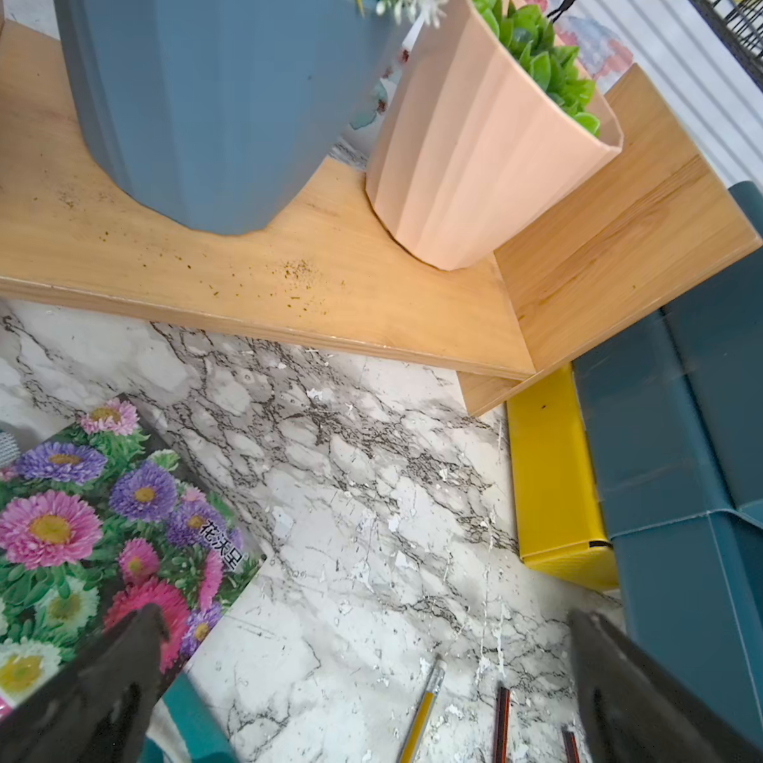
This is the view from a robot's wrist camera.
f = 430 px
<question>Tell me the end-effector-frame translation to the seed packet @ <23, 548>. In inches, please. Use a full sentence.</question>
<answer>The gripper should go 5.3 in to the left, 1.7 in down and 2.5 in forward.</answer>
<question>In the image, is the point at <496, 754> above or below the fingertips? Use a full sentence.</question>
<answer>The point at <496, 754> appears below the fingertips in the image.</answer>
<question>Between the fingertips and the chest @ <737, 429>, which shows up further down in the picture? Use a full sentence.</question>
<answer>The fingertips are further down in the picture.</answer>
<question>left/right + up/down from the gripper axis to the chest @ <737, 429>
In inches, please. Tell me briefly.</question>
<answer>You'd move 8.2 in to the right and 1.5 in down.</answer>
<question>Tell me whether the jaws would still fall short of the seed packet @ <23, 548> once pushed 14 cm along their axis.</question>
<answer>No.</answer>
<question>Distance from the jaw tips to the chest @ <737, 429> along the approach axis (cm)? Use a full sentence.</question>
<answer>To be level with the chest @ <737, 429>, the gripper must still advance 14.1 cm.</answer>
